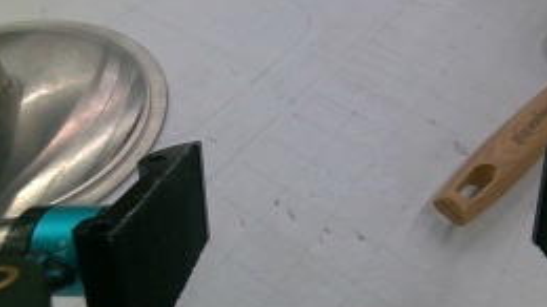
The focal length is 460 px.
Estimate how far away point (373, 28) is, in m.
0.29
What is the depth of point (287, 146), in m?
0.22
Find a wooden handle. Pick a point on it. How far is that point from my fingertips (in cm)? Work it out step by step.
Where the fingertips would meet: pixel (365, 177), depth ≈ 11.4 cm
Wooden handle: pixel (508, 154), depth ≈ 20.3 cm
Ahead = object depth − fingertip depth = 20.3 − 11.4 = 8.9 cm
Right of the fingertips ≈ 7.1 cm
Down from the fingertips ≈ -0.4 cm
Total distance = √(ahead² + right² + down²) = √(8.9² + 7.1² + (-0.4)²) = 11.4 cm
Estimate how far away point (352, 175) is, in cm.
21.3
